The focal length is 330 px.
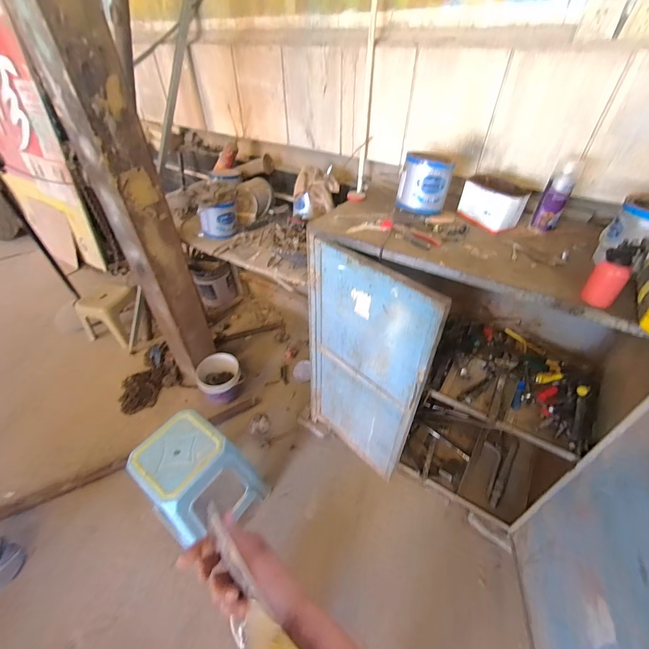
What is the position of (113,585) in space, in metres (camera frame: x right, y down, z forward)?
(-0.815, 1.008, 1.263)

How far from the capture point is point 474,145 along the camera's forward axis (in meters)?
1.13

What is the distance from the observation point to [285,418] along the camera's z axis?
1.76 m

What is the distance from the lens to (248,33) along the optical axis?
4.847 ft

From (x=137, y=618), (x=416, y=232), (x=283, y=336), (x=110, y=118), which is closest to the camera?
(x=416, y=232)

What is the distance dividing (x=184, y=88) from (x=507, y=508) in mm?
2548

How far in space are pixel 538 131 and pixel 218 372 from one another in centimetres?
177.9

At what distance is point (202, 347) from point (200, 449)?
0.78 m

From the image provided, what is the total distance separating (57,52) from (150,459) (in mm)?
1274

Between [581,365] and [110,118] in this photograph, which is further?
[581,365]

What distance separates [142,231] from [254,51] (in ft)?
3.06

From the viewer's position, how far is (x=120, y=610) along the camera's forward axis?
1.21 m

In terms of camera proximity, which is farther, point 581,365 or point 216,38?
point 216,38

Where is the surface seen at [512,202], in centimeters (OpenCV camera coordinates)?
(52.9, -34.3, 92.0)

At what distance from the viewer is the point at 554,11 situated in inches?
35.24

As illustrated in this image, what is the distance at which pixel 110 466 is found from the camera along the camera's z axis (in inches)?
62.70

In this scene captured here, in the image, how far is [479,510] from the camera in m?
1.37

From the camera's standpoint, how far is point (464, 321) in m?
1.37

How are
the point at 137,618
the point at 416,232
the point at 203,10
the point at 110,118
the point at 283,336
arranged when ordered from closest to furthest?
the point at 416,232 < the point at 110,118 < the point at 137,618 < the point at 203,10 < the point at 283,336

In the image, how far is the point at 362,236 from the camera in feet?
3.13

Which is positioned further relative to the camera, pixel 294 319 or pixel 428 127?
pixel 294 319

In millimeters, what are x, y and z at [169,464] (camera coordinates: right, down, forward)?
(-534, 483, 1125)

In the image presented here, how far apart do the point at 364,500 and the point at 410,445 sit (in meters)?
0.32
